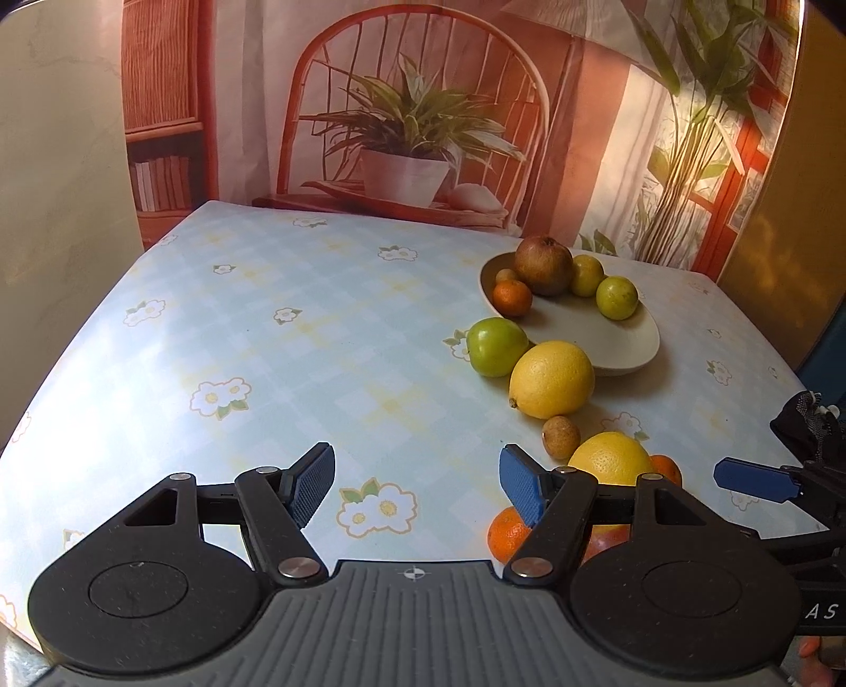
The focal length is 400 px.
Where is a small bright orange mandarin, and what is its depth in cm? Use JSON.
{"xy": [512, 296], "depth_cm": 34.9}
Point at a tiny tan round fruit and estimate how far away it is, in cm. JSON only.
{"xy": [562, 437], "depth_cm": 24.3}
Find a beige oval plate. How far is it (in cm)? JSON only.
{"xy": [624, 346], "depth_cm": 35.9}
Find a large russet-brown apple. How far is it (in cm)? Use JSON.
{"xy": [542, 261], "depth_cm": 37.4}
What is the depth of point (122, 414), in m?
0.23
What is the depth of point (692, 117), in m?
0.47
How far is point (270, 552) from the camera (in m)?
0.06
